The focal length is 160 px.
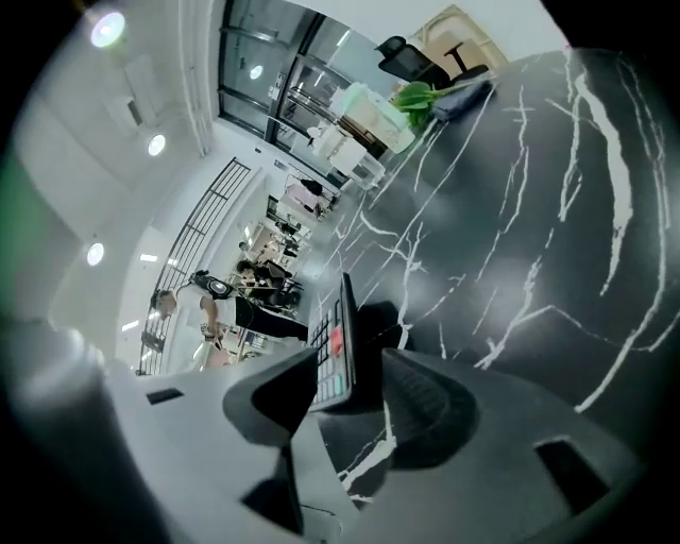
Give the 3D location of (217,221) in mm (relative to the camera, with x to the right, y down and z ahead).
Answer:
(-3412, -1327, 3571)

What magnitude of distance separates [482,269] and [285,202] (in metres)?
5.177

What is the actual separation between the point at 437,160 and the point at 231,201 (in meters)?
5.145

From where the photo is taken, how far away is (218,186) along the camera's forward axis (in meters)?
3.541

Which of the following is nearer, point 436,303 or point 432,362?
point 432,362

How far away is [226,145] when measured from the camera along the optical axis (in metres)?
3.337

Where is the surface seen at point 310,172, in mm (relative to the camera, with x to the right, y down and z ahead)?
(-906, -2692, 3955)

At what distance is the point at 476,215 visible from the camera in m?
0.113

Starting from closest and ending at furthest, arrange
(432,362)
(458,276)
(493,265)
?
(432,362)
(493,265)
(458,276)

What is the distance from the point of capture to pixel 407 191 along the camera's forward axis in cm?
22.9

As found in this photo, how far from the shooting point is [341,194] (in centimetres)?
425.9

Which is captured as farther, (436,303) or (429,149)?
(429,149)

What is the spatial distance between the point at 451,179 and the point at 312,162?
15.459ft

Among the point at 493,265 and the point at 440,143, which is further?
the point at 440,143

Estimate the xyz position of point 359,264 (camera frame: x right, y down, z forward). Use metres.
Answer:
(0.025, -0.011, 0.254)

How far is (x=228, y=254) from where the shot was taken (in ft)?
12.749

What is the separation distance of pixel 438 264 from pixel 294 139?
15.366 ft

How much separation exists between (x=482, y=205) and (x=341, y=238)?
0.306m

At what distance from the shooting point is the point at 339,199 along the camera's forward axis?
13.795 ft

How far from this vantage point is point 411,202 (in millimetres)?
208

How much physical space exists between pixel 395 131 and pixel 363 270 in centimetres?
33.3

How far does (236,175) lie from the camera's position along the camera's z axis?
3795mm

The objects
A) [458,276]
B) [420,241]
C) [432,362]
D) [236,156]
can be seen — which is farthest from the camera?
[236,156]
